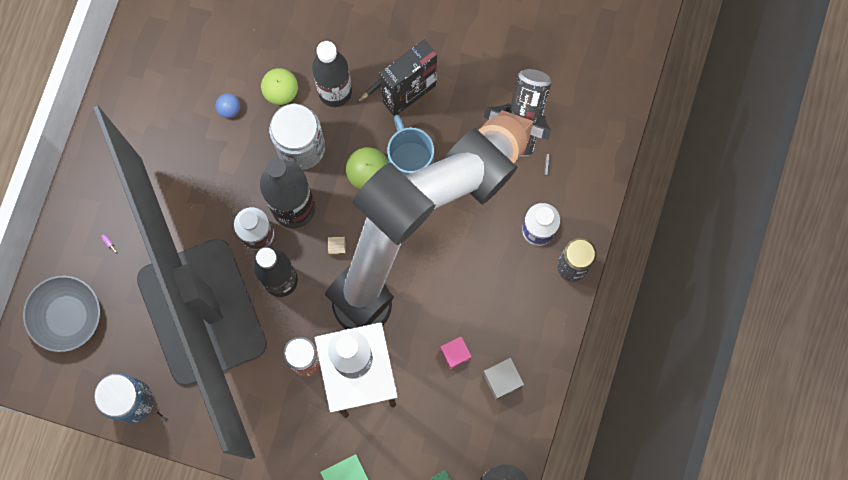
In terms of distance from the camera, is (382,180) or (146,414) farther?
(146,414)

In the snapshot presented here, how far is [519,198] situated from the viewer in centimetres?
249.9

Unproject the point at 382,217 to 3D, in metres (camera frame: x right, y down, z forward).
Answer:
(-0.056, -0.030, 1.924)

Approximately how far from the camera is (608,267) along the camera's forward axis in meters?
3.425

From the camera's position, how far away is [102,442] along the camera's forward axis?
3.350 m

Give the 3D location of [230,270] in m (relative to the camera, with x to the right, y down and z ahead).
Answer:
(-0.332, 0.052, 2.466)

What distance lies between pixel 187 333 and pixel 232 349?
359 millimetres

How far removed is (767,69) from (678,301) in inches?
18.51

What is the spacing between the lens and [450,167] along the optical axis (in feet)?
6.622

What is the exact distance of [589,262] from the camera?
234.3cm

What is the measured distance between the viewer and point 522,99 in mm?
2250

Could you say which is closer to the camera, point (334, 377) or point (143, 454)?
point (334, 377)

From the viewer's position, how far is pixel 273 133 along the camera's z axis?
2371 millimetres

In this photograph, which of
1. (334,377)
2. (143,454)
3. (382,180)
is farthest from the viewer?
(143,454)

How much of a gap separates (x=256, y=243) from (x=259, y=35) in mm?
392

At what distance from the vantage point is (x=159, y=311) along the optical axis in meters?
2.453

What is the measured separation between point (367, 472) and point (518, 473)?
0.315m
